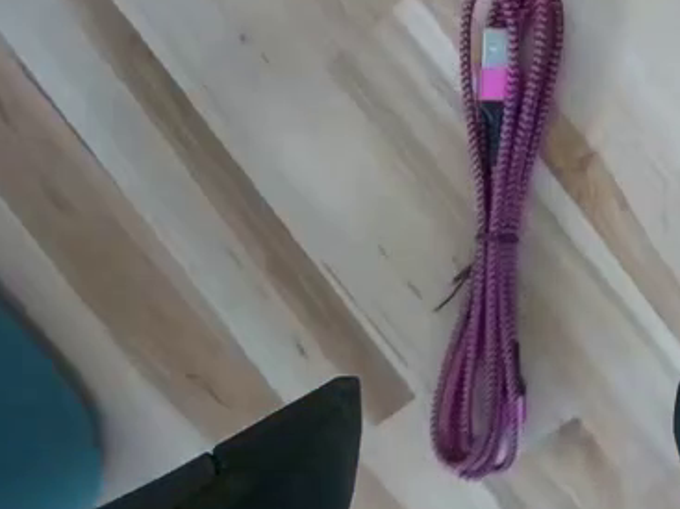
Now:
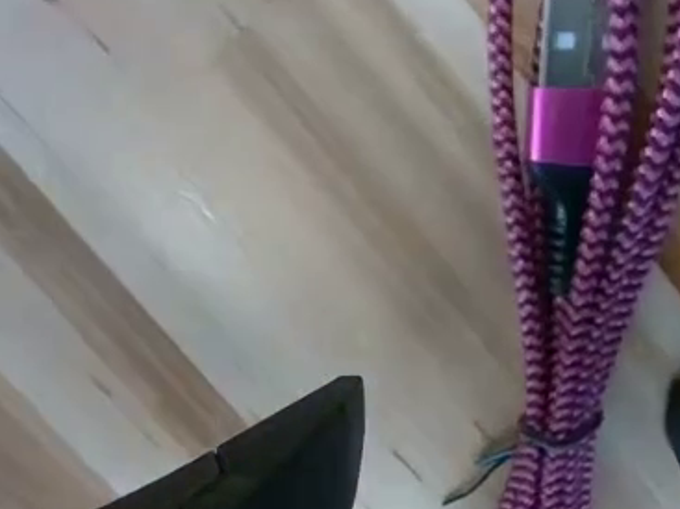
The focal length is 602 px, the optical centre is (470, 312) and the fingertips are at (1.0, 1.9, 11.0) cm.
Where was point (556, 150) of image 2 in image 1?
[491, 97]
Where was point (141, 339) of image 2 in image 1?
[265, 226]
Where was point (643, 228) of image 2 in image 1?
[530, 132]
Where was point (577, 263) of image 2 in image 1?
[499, 149]
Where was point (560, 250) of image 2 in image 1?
[492, 141]
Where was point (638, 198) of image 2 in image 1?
[526, 116]
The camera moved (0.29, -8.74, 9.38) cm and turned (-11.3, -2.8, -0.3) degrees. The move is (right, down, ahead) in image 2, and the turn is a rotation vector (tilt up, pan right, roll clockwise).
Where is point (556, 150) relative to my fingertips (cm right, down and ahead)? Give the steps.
Same point in image 1: (491, 97)
Lens distortion: small
With the camera's turn undone = (491, 97) rotated by (11.3, 2.8, 0.3) degrees = (526, -50)
Shift in y = -50 - 150 = -200 px
Pixels from centre = -50 - 312 = -362 px
Depth = (focal length * move down - pixels from centre * move ahead) / shift = (602 * (-8.74) - (-362) * 9.38) / (-200) = (-5261.48 - (-3395.56)) / (-200) = -1865.92 / (-200) = 9.3 cm
Right of the camera = (x - centre x) * depth / focal length = (556 - 470) * 9.3 / 602 = 1.3 cm
Down from the camera = (y - centre y) * depth / focal length = (150 - 312) * 9.3 / 602 = -2.5 cm
From the fingertips = (right, down, depth) - fingertips = (1.3, -2.5, 9.3) - (1.0, 1.9, 11.0) = (0.3, -4.4, -1.7) cm
Is that point where the fingertips would close? no
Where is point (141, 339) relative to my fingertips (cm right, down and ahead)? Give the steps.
Same point in image 1: (265, 226)
Lens distortion: small
With the camera's turn undone = (265, 226) rotated by (11.3, 2.8, 0.3) degrees = (289, 101)
Shift in y = 101 - 339 = -238 px
Pixels from centre = 101 - 312 = -211 px
Depth = (focal length * move down - pixels from centre * move ahead) / shift = (602 * (-8.74) - (-211) * 9.38) / (-238) = (-5261.48 - (-1979.18)) / (-238) = -3282.3 / (-238) = 13.8 cm
Right of the camera = (x - centre x) * depth / focal length = (141 - 470) * 13.8 / 602 = -7.5 cm
Down from the camera = (y - centre y) * depth / focal length = (339 - 312) * 13.8 / 602 = 0.6 cm
From the fingertips = (right, down, depth) - fingertips = (-7.5, 0.6, 13.8) - (1.0, 1.9, 11.0) = (-8.5, -1.3, 2.8) cm
Is that point where the fingertips would close? no
